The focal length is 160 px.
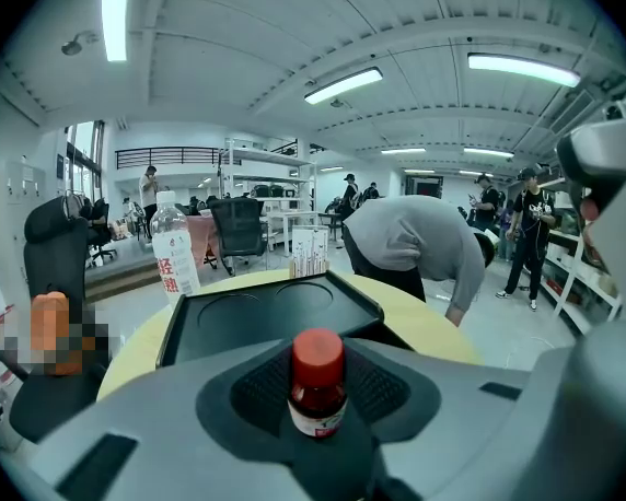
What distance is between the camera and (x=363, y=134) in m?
3.73

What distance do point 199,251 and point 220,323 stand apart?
183.1 centimetres

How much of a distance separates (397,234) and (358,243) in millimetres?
137

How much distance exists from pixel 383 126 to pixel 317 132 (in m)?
1.64

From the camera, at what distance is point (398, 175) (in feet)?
15.48

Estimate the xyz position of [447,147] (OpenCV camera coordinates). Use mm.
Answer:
(3743, -2996, 3462)

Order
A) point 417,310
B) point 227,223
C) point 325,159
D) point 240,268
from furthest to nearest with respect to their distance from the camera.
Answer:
point 325,159 → point 240,268 → point 227,223 → point 417,310

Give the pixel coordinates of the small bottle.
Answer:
[316,388]

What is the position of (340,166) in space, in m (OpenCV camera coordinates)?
(0.860, -2.642, 4.862)

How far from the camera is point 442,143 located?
348.7 centimetres

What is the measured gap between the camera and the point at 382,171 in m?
4.55

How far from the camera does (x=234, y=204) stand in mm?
1454

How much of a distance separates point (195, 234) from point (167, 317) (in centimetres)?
160.1

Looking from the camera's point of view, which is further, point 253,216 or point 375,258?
point 253,216

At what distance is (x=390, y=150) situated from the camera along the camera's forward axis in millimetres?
3810

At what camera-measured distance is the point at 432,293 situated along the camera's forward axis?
1.63 meters

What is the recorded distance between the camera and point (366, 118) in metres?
2.98

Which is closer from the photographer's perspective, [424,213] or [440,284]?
[424,213]
